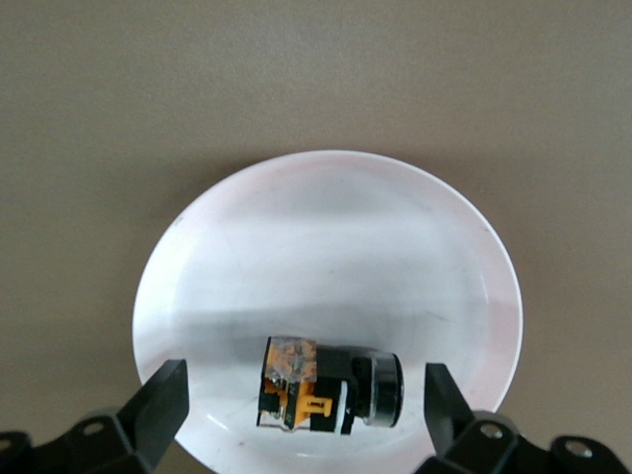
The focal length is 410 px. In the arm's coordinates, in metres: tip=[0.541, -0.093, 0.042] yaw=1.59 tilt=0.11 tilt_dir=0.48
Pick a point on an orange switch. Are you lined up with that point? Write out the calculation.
Orange switch: pixel (327, 392)
Where the gripper would land: (309, 321)
Offset right in the picture ~ 0.009 m
Offset up in the picture ~ -0.019 m
Picture right, in the arm's axes = (cos(yaw), sin(yaw)) = (cos(1.59), sin(1.59)) = (-0.019, 1.000)
Picture up, in the arm's axes = (-sin(yaw), cos(yaw)) = (-1.000, -0.019)
Move = offset right * picture right + offset up * picture up = 0.009 * (-0.019, 1.000) + (-0.019) * (-1.000, -0.019) = (0.019, 0.009) m
Target = tip + move = (0.541, -0.093) + (0.019, 0.009) = (0.560, -0.084) m
Length of the move = sqrt(0.019**2 + 0.009**2) = 0.021 m
Lined up (within 0.02 m)? 0.021 >= 0.02, so no
